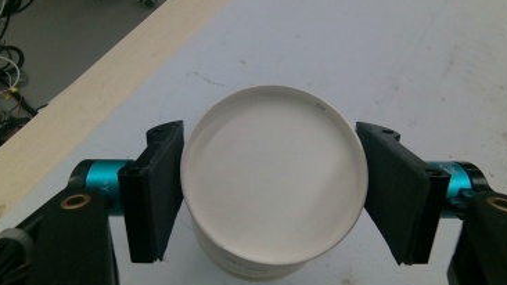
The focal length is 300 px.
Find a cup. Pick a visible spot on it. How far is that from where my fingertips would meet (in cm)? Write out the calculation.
Where the fingertips would meet: pixel (268, 159), depth ≈ 11.4 cm
Cup: pixel (254, 260), depth ≈ 6.9 cm
Ahead = object depth - fingertip depth = 6.9 - 11.4 = -4.5 cm
Right of the fingertips ≈ -0.7 cm
Down from the fingertips ≈ 2.0 cm
Total distance = √(ahead² + right² + down²) = √((-4.5)² + (-0.7)² + 2.0²) = 5.0 cm
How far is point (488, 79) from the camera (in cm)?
31.7
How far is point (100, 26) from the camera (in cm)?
112.5
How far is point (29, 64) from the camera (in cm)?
106.0
